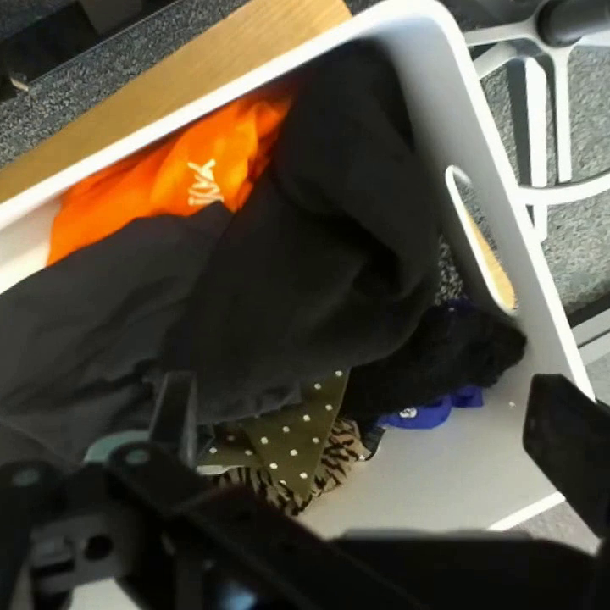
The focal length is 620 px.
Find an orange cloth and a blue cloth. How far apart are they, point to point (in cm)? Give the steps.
Orange cloth: pixel (176, 177), depth ≈ 38.9 cm
Blue cloth: pixel (431, 413), depth ≈ 44.2 cm
Offset across the image ≈ 23.5 cm
Depth offset = 44.2 - 38.9 = 5.3 cm
Straight-line distance = √(offset across the image² + depth offset²) = √(23.5² + 5.3²) = 24.1 cm
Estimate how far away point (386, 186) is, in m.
0.341
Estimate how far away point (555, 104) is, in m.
0.958
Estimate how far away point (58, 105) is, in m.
1.078
